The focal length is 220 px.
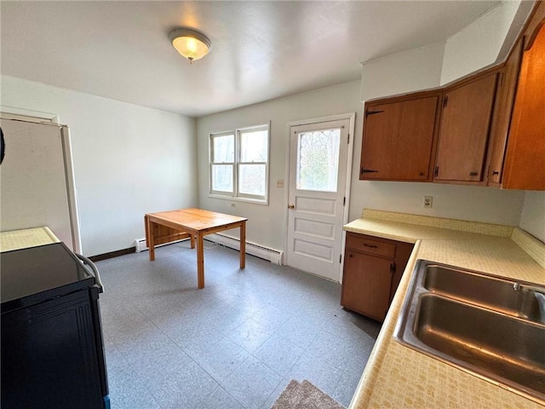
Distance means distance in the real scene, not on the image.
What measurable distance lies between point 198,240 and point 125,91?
226 centimetres

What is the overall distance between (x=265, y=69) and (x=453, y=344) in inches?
100

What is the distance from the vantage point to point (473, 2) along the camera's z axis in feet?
4.41

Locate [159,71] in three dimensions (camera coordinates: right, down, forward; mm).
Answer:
(-1202, -1420, 2355)

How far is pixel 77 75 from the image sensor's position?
248 cm

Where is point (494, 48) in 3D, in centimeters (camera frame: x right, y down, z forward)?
(140, -99, 140)

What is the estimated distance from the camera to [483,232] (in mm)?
1946

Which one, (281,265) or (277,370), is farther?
(281,265)

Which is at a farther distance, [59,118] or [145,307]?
[59,118]

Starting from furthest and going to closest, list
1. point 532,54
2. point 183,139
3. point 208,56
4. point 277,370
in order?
1. point 183,139
2. point 208,56
3. point 277,370
4. point 532,54

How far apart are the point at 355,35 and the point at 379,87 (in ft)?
1.93

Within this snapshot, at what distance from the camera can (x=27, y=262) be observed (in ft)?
3.71

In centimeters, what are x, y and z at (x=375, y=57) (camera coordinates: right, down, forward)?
(95, -135, 203)

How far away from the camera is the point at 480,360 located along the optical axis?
91 centimetres

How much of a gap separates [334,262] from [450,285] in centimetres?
167

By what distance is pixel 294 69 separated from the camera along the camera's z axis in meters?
2.26

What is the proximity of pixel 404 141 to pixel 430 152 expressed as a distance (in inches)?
8.8

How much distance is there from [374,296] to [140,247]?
3630 mm

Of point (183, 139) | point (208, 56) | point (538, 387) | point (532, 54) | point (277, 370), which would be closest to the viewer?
point (538, 387)

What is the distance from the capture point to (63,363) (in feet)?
3.17

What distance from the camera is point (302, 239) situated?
124 inches

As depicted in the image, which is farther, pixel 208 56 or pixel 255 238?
pixel 255 238

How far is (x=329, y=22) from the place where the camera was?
5.08 feet
